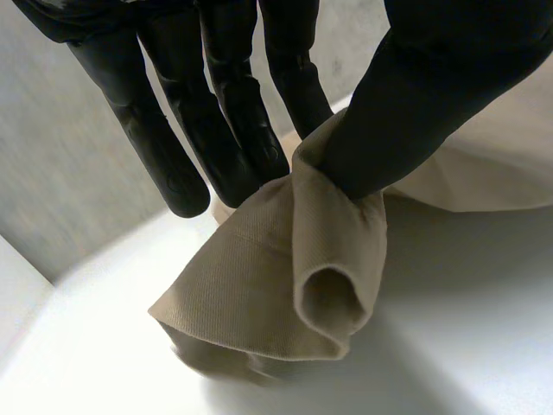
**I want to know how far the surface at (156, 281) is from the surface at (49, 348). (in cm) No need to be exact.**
I get 16 centimetres.

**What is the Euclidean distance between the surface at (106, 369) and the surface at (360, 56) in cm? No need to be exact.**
~78 centimetres

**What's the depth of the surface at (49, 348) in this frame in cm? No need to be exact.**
44 centimetres from the camera.

